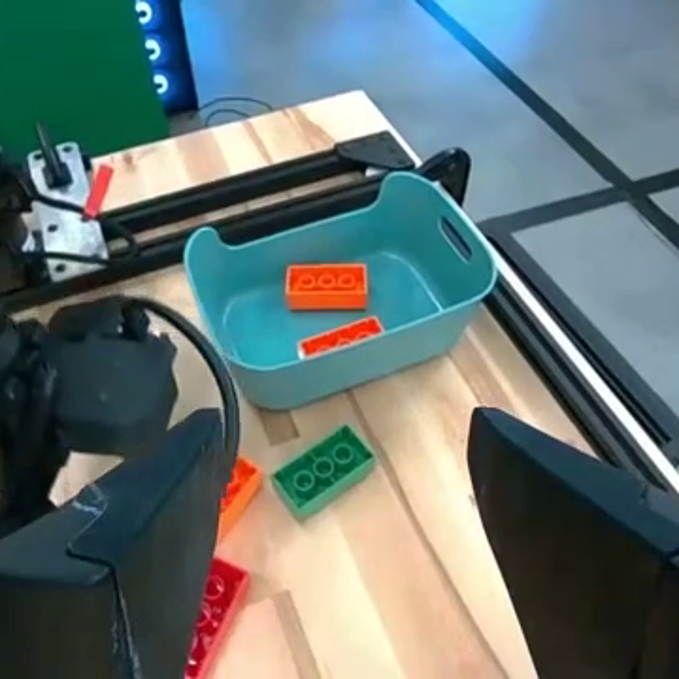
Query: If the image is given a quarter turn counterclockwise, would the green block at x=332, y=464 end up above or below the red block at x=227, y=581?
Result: Above
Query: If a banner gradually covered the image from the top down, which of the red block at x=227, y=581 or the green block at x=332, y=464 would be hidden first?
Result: The green block
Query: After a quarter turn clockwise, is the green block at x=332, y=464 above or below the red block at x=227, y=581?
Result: Below
